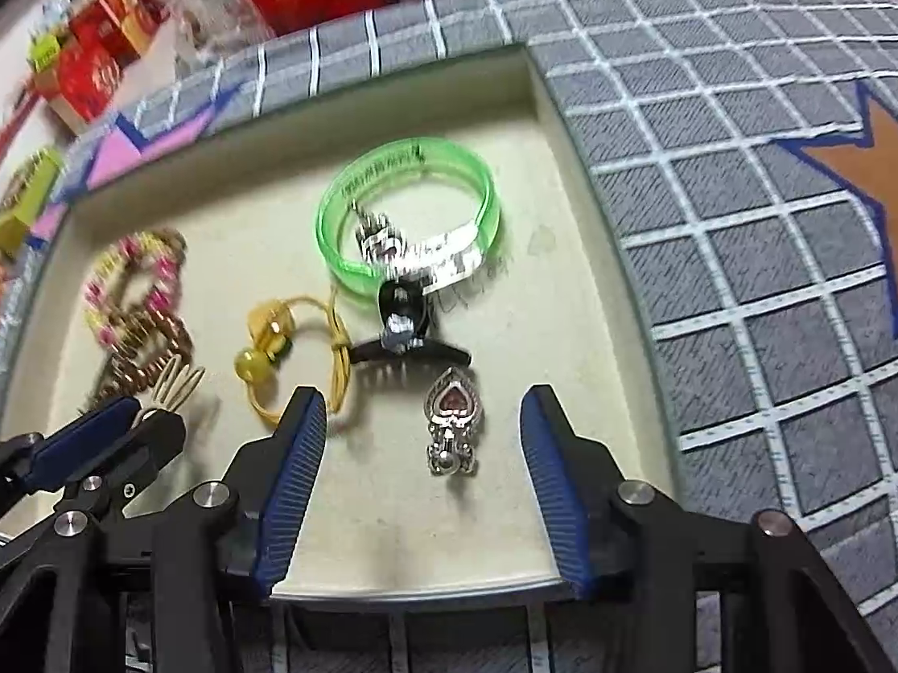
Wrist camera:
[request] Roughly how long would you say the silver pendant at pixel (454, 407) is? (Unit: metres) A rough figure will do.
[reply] My estimate is 0.03 m.
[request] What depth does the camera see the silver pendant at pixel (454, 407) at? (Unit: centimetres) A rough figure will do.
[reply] About 16 cm from the camera.
